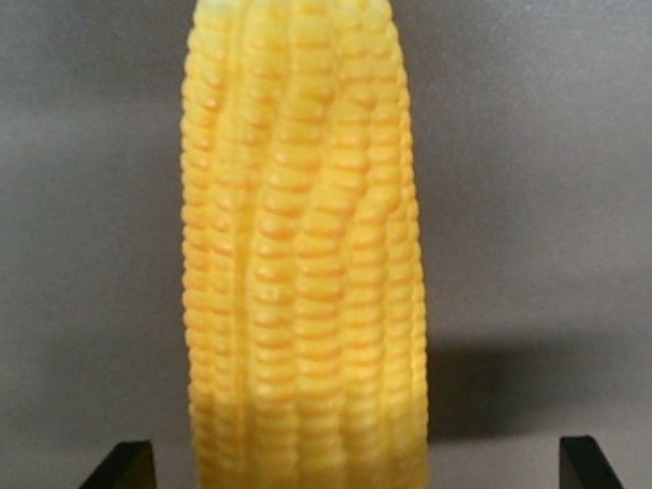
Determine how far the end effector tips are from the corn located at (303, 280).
Estimated at 63 mm.

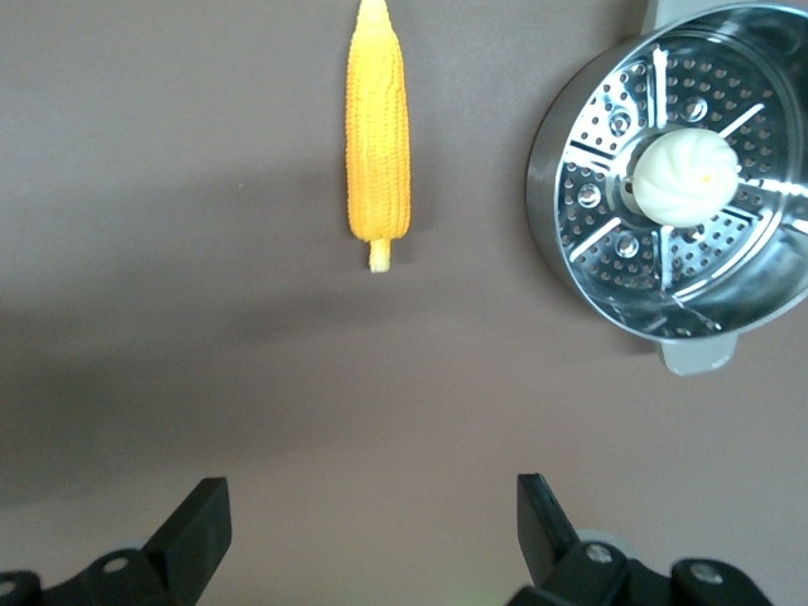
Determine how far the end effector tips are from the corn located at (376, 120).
Estimated at 281 mm.

